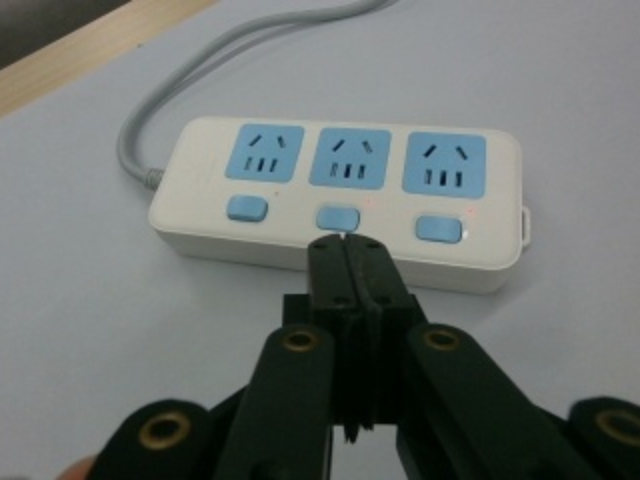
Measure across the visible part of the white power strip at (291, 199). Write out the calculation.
Physical span ≈ 16.6 cm
Endpoints: (159, 191), (527, 214)
Span in pixels = √((527 − 159)² + (214 − 191)²) = 369 px
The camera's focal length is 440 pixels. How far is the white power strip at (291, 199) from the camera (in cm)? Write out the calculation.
Distance from the camera = focal length × physical span ÷ span in pixels = 440 × 16.6 ÷ 369 = 19.8 cm
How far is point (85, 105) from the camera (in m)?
0.30
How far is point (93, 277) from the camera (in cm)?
23.1
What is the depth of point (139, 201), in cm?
25.1
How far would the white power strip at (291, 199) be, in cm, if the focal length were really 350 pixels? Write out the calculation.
Distance from the camera = focal length × physical span ÷ span in pixels = 350 × 16.6 ÷ 369 = 15.7 cm
